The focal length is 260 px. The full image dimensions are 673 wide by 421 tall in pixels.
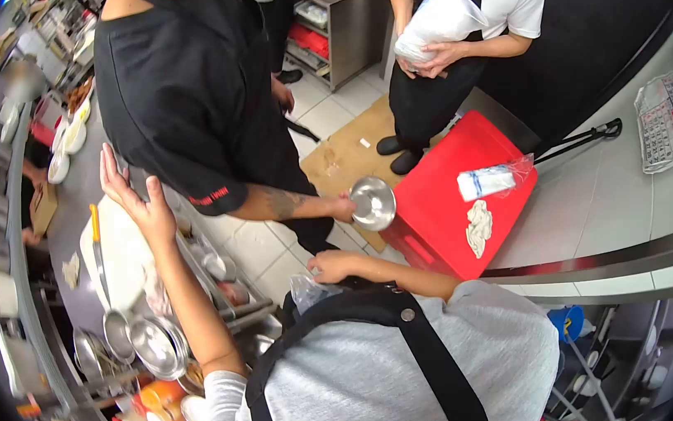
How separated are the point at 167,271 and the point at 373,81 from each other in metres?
1.796

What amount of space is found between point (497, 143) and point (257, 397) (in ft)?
3.928

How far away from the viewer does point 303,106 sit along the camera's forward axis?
165.0 centimetres

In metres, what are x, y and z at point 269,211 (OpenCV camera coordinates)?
(-0.126, 0.002, 0.468)

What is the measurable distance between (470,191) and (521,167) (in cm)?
27.6

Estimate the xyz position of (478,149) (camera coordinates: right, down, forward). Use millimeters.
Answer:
(605, -254, 945)

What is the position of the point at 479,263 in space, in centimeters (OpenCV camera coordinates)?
(53.4, 20.4, 83.4)

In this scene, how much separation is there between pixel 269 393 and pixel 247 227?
1.330m

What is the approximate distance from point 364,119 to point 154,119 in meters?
1.555

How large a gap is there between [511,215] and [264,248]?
4.168 ft

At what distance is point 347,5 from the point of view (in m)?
1.181

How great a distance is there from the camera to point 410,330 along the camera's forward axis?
222mm

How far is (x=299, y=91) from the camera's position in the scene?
1696mm

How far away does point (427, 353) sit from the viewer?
190 mm

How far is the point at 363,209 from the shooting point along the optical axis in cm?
75.4

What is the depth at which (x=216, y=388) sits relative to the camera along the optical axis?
26.1 cm

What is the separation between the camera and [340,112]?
1640 mm

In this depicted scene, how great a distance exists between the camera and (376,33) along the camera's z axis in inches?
52.95
